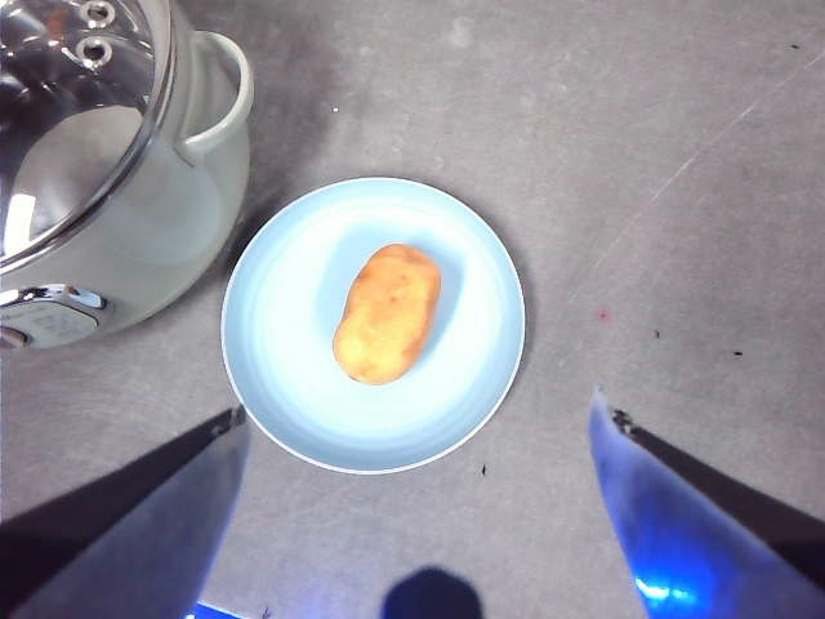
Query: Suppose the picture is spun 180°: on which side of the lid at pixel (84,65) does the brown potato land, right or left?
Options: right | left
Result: left
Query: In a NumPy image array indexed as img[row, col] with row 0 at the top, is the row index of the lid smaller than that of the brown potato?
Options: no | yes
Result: yes
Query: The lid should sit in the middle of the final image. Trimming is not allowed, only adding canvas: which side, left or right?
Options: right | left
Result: left
